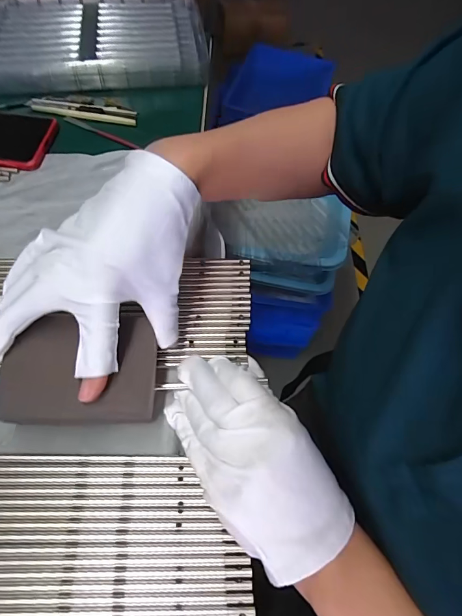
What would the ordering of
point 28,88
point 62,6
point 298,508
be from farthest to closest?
point 62,6, point 28,88, point 298,508

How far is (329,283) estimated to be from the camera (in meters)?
0.74

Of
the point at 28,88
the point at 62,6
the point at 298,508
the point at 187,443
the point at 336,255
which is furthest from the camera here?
the point at 336,255

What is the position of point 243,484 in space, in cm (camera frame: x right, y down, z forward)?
(0.7, 9.8, 20.6)

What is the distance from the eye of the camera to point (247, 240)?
672 mm

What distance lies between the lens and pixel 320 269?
67.5 cm

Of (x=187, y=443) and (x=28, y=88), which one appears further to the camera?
(x=28, y=88)

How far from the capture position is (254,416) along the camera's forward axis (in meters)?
0.22

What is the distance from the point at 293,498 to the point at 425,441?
3.03 inches

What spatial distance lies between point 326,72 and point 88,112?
1354mm

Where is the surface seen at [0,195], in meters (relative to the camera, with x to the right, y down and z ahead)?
(-0.220, -0.107, 0.340)

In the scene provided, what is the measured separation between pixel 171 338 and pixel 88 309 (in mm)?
63

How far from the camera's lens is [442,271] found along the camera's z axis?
198 millimetres

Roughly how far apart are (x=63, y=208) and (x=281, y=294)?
0.54 m

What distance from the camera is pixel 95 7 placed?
46.6 cm

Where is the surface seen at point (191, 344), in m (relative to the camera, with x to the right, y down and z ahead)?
(-0.031, 0.028, 0.286)

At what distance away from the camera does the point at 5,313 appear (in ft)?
0.75

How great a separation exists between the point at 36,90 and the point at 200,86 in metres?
0.19

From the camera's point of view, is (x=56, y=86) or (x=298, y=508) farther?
(x=56, y=86)

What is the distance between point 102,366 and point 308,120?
0.840ft

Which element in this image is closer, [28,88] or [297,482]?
[297,482]

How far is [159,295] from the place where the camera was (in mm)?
241

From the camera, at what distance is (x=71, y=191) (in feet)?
1.14
